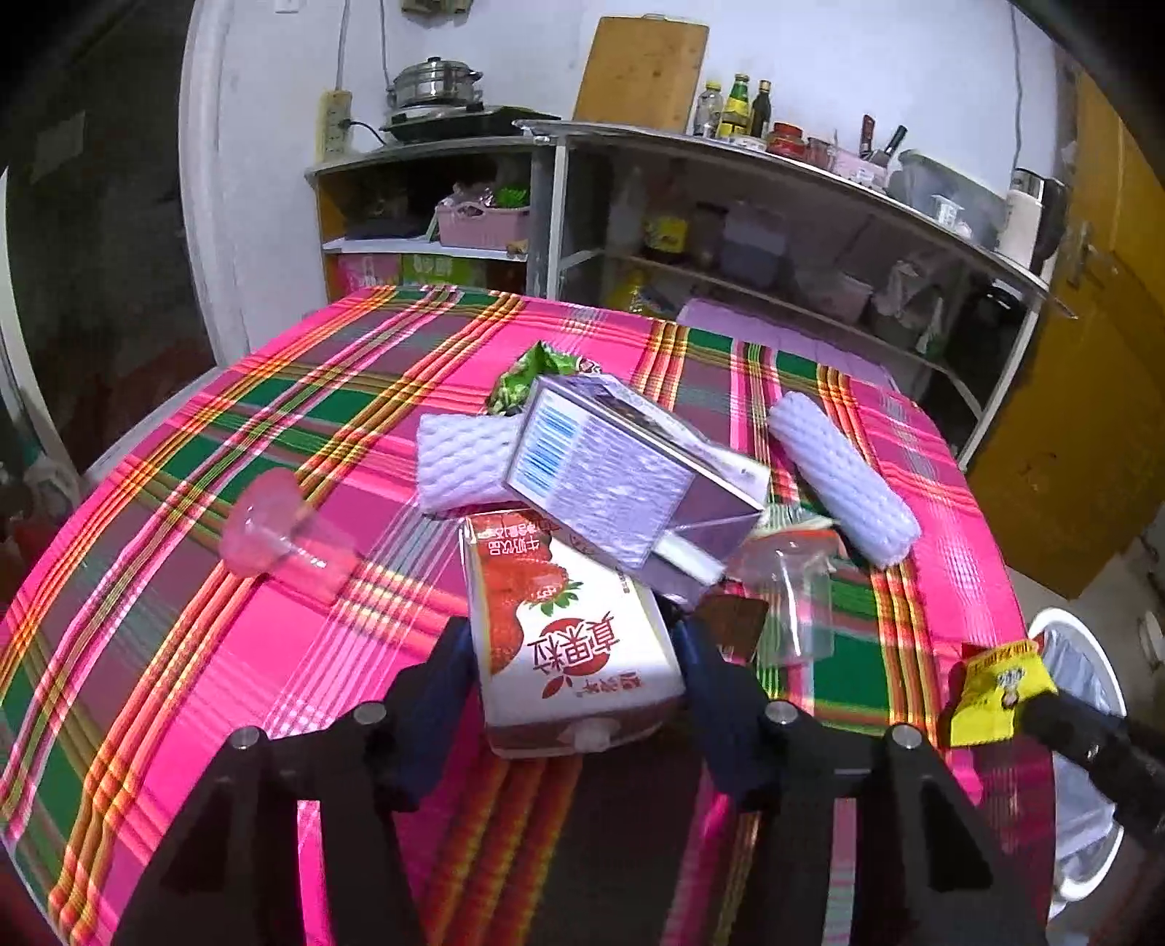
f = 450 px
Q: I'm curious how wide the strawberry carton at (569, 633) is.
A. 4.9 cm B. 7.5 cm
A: A
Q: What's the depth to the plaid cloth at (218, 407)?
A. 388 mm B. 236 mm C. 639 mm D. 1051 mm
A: B
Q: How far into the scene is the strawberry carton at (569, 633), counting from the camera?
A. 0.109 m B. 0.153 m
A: A
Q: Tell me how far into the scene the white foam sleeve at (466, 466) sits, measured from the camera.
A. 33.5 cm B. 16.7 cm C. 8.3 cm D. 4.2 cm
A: B
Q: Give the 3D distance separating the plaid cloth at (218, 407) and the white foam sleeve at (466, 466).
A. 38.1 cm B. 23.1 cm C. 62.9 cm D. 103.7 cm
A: B
